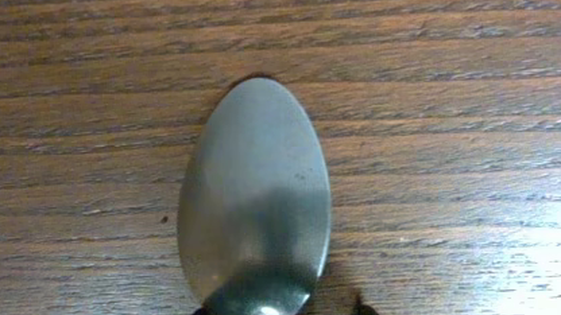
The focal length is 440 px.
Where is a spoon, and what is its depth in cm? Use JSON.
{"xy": [255, 205], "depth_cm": 8.1}
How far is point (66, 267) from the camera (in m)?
0.094
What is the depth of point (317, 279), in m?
0.091
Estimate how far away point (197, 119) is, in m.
0.084
